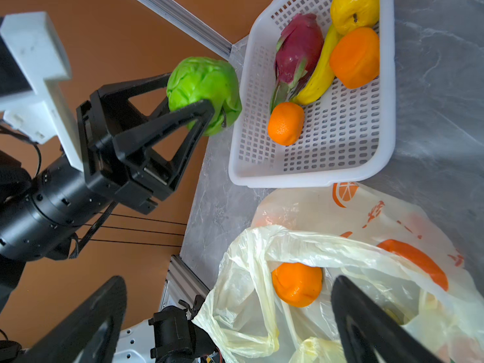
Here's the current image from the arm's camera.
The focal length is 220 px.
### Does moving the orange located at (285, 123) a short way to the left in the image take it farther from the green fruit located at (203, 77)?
no

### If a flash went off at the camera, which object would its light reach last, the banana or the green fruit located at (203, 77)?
the banana

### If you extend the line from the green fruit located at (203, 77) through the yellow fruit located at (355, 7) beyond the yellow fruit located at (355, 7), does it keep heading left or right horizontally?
right

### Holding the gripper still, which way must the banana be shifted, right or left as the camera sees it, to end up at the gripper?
left

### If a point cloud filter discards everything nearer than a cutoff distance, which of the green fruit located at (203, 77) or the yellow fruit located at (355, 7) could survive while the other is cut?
the yellow fruit

